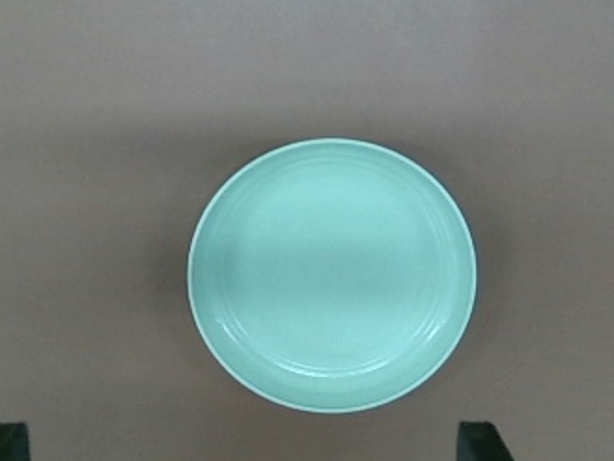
Q: What's the depth of the spot at pixel 310,174 in this frame?
A: The camera is separated from the spot at pixel 310,174 by 19.9 inches.
Q: What's the 3D distance the spot at pixel 254,394 to the spot at pixel 249,249?
A: Between the spot at pixel 254,394 and the spot at pixel 249,249, the distance is 4.6 inches.
Q: Between the spot at pixel 273,377 and the spot at pixel 206,392, how far is it?
A: The distance separating the spot at pixel 206,392 and the spot at pixel 273,377 is roughly 2.3 inches.
Q: Can you tell how far the spot at pixel 273,377 is from the camera?
A: The camera depth at the spot at pixel 273,377 is 21.2 inches.
